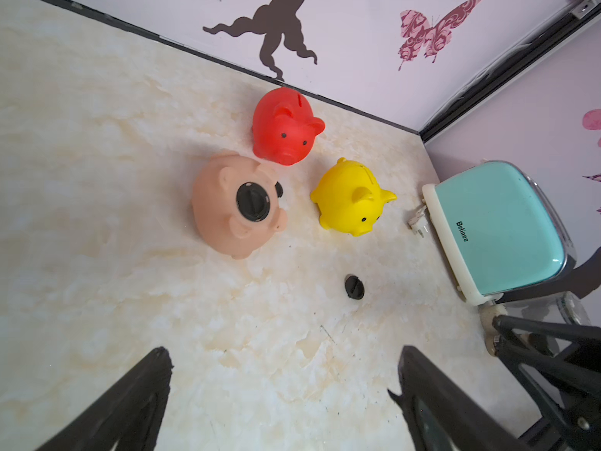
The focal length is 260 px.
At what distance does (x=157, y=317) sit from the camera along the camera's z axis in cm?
27.8

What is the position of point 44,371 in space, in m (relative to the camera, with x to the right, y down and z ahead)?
(-0.229, 0.122, 0.216)

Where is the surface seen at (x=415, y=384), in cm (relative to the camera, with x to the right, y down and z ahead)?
(3.7, 4.8, 8.8)

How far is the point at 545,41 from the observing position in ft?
2.234

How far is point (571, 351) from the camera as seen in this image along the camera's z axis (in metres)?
0.258

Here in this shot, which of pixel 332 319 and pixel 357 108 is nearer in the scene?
pixel 332 319

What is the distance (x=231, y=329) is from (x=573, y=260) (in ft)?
2.115

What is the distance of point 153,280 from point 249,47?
0.468 metres

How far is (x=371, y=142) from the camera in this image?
669 millimetres

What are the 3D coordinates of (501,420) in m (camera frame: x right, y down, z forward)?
(0.369, 0.338, 0.519)

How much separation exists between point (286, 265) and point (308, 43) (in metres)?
0.454

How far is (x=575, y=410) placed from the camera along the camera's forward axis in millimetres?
230

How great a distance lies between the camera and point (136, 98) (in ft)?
1.181

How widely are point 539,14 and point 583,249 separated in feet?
1.728

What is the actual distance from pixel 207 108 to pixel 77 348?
35.7cm

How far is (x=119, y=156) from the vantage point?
0.317m

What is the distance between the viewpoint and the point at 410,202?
65.6cm

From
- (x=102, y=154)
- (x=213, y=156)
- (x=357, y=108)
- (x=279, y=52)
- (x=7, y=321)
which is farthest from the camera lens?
(x=357, y=108)

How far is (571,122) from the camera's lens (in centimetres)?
64.6

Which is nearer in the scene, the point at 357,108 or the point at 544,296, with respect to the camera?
the point at 544,296

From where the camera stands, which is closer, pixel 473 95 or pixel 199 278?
pixel 199 278

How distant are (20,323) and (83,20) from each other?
1.332 ft

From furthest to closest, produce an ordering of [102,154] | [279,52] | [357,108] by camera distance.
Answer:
[357,108]
[279,52]
[102,154]
